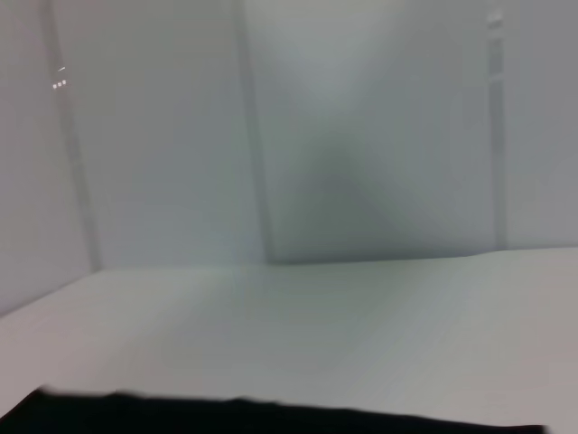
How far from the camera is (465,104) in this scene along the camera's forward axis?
821mm

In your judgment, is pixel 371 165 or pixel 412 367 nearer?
pixel 412 367

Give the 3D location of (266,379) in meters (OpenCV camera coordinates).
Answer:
(-0.029, 0.168, 0.574)

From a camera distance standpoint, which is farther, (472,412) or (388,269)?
(388,269)

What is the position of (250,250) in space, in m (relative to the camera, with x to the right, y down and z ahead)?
(-0.082, 0.061, 1.024)

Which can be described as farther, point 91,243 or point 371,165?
point 91,243

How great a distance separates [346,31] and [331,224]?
1.041 ft

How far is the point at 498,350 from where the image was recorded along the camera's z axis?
0.562 meters

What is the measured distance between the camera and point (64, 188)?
1.058 m

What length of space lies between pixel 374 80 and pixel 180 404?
1.857 feet

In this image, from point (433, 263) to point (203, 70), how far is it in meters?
0.512

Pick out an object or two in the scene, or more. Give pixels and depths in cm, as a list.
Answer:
- black shirt (272,419): 48.7 cm
- wall (361,136): 89.1 cm

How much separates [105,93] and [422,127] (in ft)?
1.946

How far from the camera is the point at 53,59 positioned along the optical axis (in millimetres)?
1026

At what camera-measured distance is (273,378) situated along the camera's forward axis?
1.883 ft

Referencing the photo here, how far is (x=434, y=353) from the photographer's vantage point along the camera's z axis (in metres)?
0.574

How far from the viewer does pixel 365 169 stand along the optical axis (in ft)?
2.963

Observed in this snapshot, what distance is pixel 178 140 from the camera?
1015 mm
